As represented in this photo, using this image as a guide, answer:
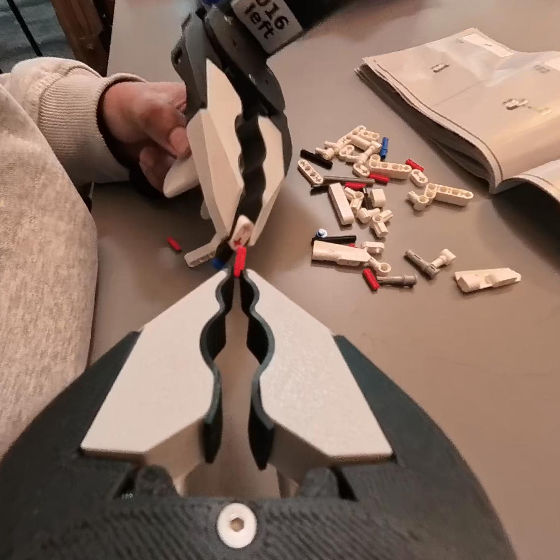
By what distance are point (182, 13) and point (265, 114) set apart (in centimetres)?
35.6

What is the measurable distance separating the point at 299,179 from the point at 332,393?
0.762 ft

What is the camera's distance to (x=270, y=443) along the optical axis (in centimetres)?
7.0

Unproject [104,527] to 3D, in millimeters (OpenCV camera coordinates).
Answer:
(-27, 38, 44)

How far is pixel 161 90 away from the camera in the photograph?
0.22 metres

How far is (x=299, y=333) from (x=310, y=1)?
21.0 centimetres

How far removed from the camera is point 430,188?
0.875ft

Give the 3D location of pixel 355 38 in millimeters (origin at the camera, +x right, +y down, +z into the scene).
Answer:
(80, -266, 395)

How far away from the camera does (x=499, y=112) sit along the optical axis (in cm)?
28.5

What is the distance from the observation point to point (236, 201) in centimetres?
15.8

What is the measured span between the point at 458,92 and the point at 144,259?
29.6 centimetres

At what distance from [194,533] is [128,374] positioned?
42 millimetres

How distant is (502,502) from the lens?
6.51 inches

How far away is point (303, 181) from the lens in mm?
281

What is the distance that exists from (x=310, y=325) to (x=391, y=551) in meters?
0.06

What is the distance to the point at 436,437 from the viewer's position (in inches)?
2.76

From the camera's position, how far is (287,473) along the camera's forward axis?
72mm

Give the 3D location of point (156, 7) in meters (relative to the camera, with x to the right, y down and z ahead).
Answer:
(-0.174, -0.373, 0.456)
